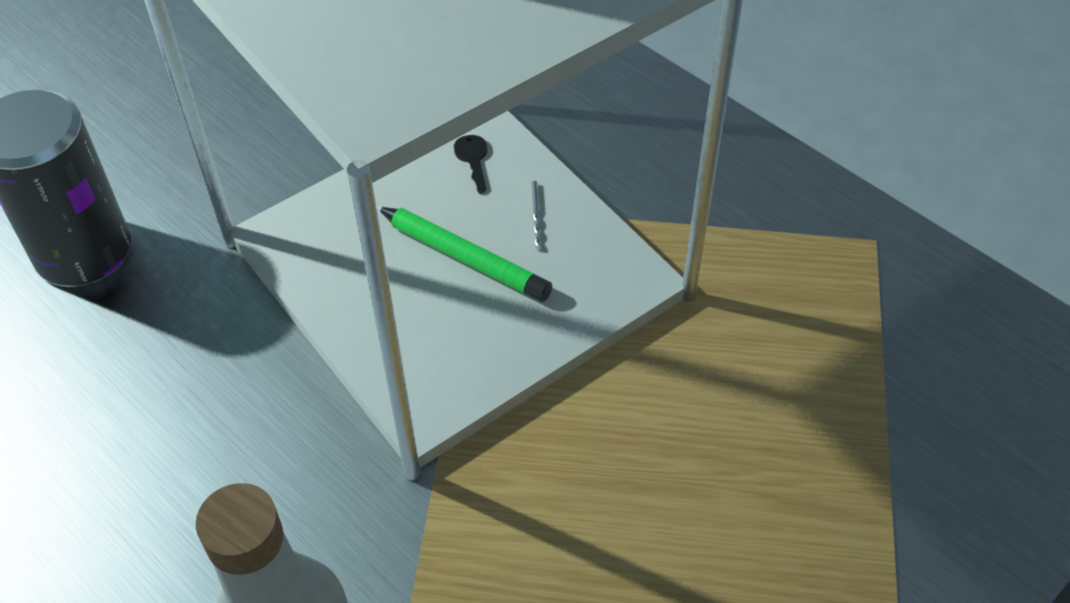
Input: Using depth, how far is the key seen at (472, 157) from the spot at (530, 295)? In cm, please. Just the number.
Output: 13.0
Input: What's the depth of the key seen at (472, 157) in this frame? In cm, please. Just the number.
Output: 86.9
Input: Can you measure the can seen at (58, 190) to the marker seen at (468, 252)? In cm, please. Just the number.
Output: 25.4
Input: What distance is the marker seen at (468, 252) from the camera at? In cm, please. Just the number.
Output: 80.4
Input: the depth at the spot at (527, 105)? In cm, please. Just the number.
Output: 92.4
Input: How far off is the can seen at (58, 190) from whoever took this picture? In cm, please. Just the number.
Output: 75.3
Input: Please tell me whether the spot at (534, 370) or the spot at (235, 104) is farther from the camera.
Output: spot at (235, 104)
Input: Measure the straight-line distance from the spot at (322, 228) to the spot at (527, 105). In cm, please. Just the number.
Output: 19.0
